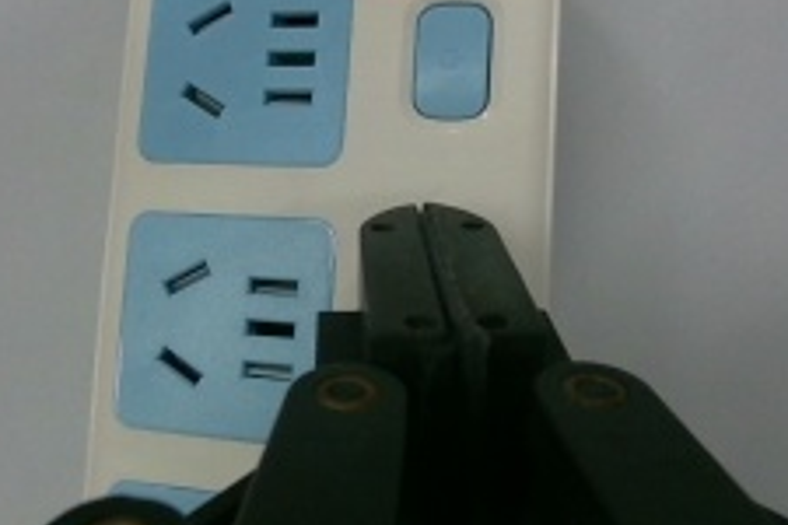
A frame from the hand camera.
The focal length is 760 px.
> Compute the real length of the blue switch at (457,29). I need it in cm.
Around 1.8 centimetres, longest side.
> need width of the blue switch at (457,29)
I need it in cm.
Somewhere near 1.1 centimetres.
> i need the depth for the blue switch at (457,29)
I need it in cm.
The blue switch at (457,29) sits about 11.6 centimetres away.
